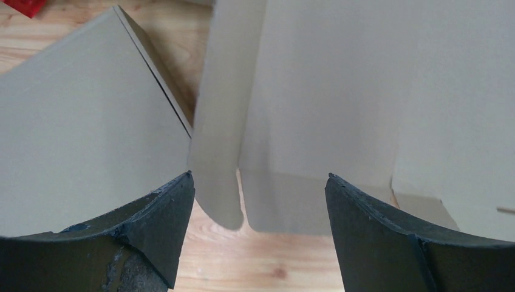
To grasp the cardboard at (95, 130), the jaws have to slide left.
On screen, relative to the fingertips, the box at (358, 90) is higher.
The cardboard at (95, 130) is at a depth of 10 inches.
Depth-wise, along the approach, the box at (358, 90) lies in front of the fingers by 7 inches.
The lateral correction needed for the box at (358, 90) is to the right.
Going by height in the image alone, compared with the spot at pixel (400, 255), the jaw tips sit higher.
